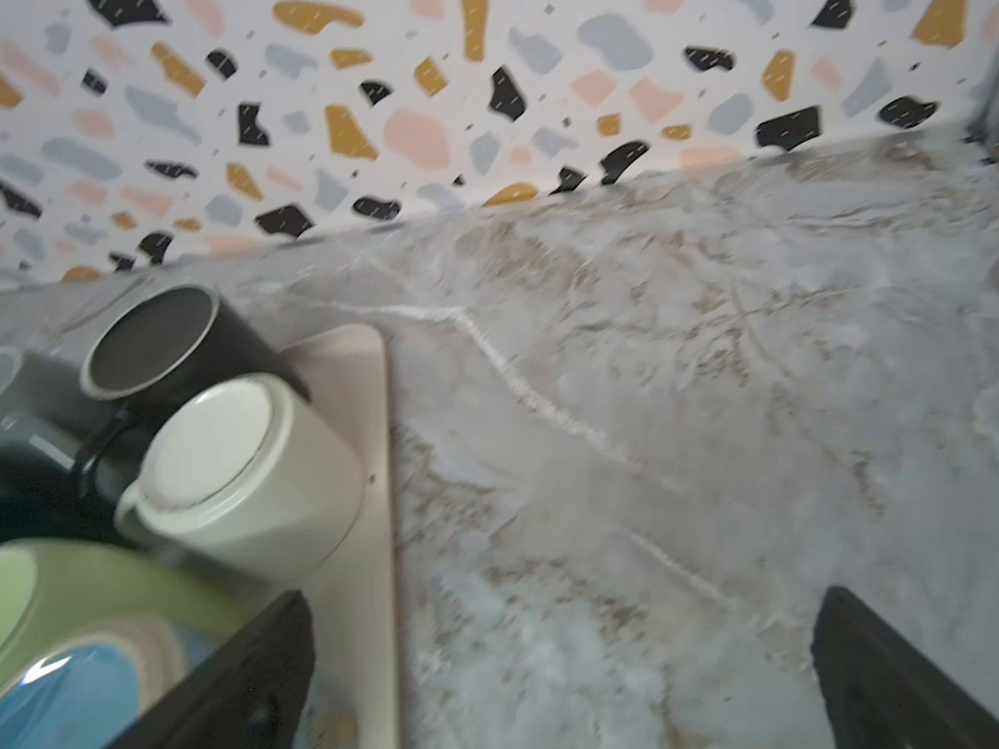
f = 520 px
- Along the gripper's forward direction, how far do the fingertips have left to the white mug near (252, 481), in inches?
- 4.9 inches
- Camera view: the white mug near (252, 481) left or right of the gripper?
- left
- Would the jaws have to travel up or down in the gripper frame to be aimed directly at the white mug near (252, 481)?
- down
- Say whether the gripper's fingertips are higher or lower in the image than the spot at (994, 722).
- higher
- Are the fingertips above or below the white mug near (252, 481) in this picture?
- below
